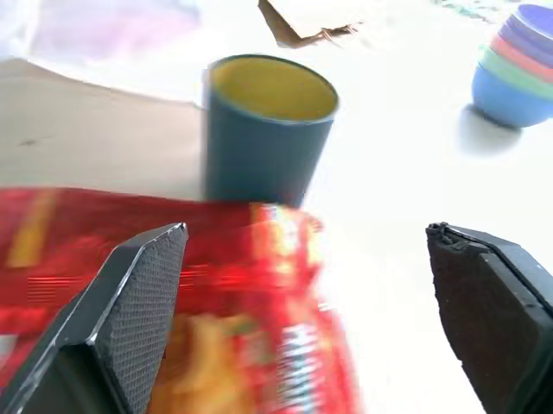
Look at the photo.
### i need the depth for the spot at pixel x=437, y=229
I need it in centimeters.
9.7

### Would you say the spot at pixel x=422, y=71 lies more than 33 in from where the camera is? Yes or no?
No

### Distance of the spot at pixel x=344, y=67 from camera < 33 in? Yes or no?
Yes

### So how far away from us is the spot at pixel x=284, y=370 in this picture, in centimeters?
13.2

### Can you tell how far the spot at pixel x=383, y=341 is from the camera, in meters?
0.167

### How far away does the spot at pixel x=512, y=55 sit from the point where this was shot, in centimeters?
35.4

